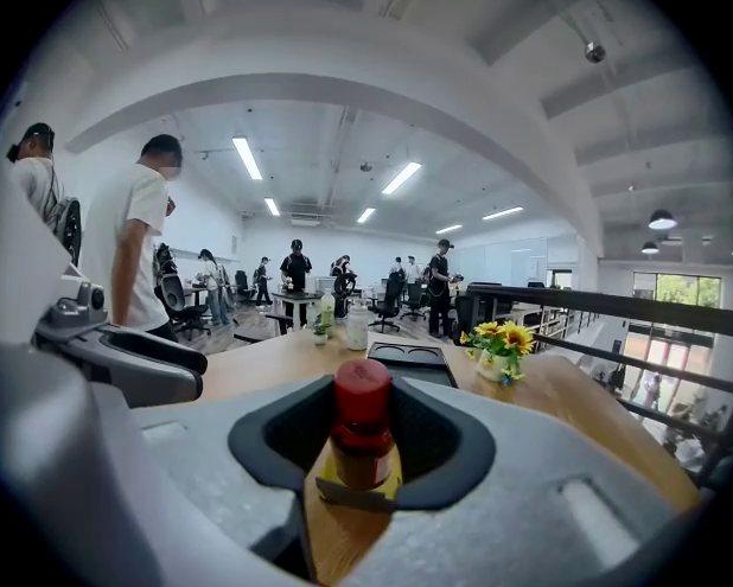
Q1. Can the camera see the small bottle right now?
A1. Yes.

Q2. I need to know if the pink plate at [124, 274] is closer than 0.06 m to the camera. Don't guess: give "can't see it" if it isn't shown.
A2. can't see it

